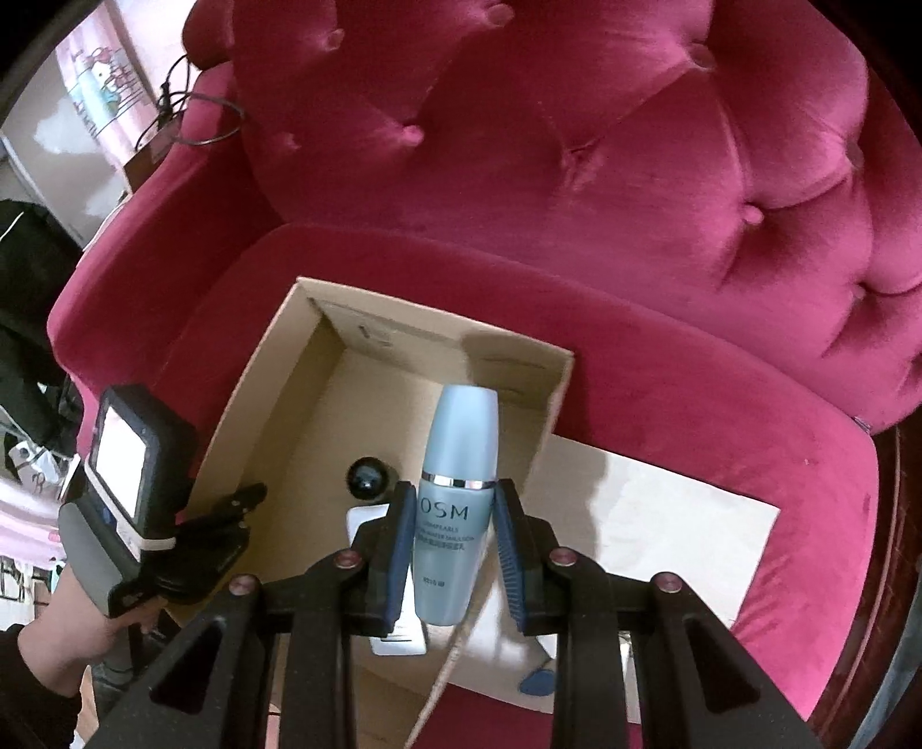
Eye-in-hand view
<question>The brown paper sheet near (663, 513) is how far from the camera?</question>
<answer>around 25.2 cm</answer>
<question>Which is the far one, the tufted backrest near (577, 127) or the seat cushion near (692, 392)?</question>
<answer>the seat cushion</answer>
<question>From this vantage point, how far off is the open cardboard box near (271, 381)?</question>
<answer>around 24.6 cm</answer>
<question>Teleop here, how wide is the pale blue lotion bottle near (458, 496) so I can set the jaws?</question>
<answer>around 2.4 cm</answer>
